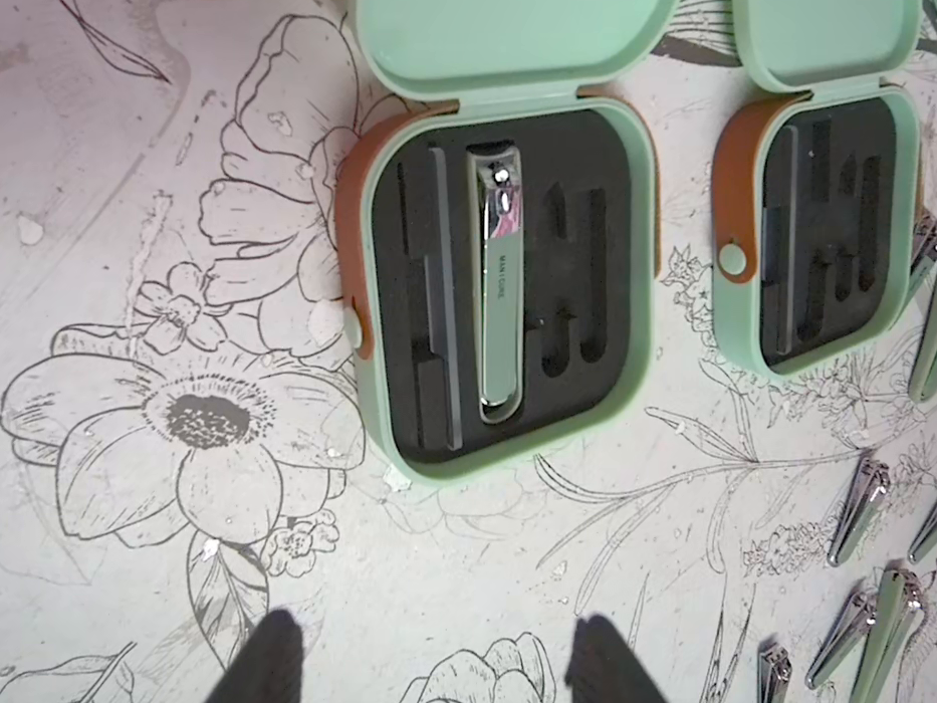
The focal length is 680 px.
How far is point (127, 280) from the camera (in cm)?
17.7
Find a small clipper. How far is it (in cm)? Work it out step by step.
Pixel: (497, 159)
Opposite edges: (494, 145), (504, 420)
Size in the image = sqrt((504 - 494)^2 + (420 - 145)^2) = 275 px
Actual size ≈ 8.5 cm
Depth = focal length * actual size / size in the image = 680 * 8.5 / 275 = 21.0 cm
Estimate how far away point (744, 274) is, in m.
0.263
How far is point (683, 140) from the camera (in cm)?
25.8
